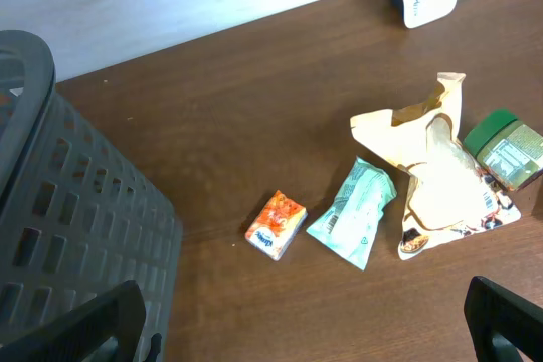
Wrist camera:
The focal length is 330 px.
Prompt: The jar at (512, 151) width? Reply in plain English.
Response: The span of the jar at (512, 151) from edge to edge is 84 mm.

